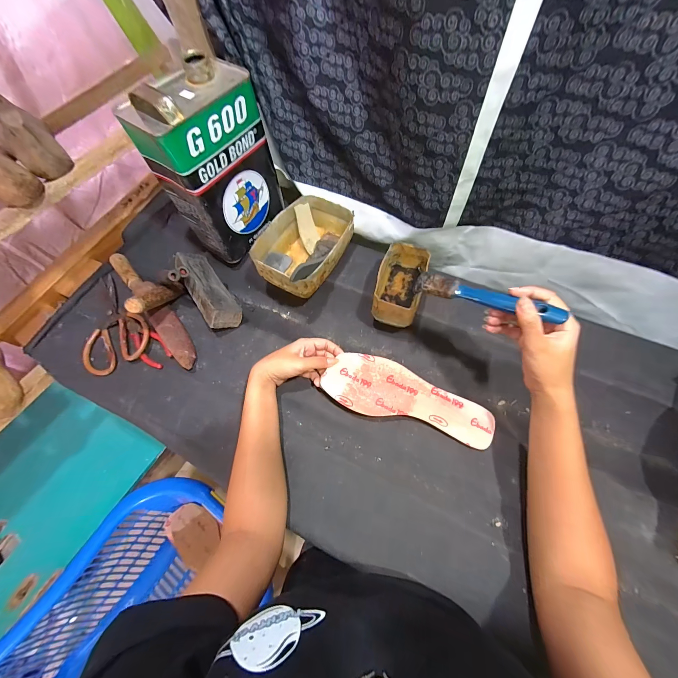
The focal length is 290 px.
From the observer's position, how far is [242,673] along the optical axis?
0.174m

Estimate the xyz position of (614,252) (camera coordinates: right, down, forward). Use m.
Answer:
(0.530, -0.166, 0.554)

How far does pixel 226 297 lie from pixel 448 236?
1.643 feet

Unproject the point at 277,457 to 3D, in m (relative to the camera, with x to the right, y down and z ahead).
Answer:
(-0.079, 0.154, 0.373)

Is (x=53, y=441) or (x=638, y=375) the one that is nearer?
(x=638, y=375)

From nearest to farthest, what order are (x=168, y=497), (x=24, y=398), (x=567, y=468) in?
(x=567, y=468) → (x=24, y=398) → (x=168, y=497)

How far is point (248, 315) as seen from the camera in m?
0.531

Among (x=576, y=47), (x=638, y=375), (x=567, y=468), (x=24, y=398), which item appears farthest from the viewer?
(x=24, y=398)

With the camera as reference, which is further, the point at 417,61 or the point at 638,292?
the point at 638,292

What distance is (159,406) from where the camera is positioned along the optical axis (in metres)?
0.444

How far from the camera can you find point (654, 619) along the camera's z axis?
0.310 metres

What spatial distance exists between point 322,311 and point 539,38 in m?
0.465

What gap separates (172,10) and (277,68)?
0.187m

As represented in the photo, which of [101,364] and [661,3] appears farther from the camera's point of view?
[101,364]

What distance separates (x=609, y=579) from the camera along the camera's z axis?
0.877 feet

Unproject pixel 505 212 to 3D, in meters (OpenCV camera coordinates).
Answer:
(0.335, -0.256, 0.581)

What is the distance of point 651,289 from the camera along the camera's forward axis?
567mm

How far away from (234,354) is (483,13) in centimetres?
56.2

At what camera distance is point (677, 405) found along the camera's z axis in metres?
0.415

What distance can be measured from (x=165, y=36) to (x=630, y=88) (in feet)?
2.821

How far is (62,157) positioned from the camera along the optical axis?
0.419m

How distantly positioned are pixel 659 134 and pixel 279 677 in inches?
28.70

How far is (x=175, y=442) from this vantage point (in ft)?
1.376
